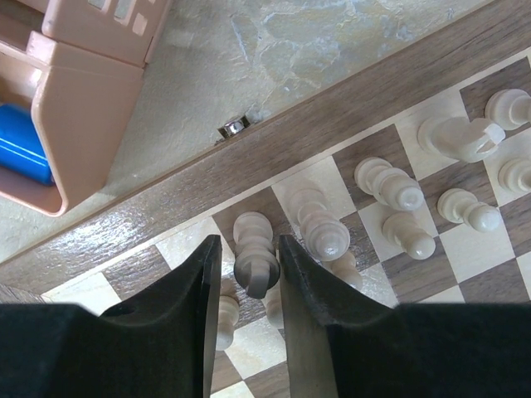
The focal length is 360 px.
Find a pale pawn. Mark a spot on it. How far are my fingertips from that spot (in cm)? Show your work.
Where the fingertips would meet: at (250, 241), depth ~ 15.0 cm
Pale pawn: at (460, 209), depth ~ 15.7 cm
Ahead = object depth - fingertip depth = 15.7 - 15.0 = 0.7 cm
Right of the fingertips ~ 9.2 cm
Down from the fingertips ~ -1.3 cm
Total distance = sqrt(ahead**2 + right**2 + down**2) = sqrt(0.7**2 + 9.2**2 + (-1.3)**2) = 9.3 cm
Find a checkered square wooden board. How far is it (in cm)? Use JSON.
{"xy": [522, 263], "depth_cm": 17.8}
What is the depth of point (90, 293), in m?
0.177
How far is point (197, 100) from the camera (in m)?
0.176
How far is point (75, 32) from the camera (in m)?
0.095
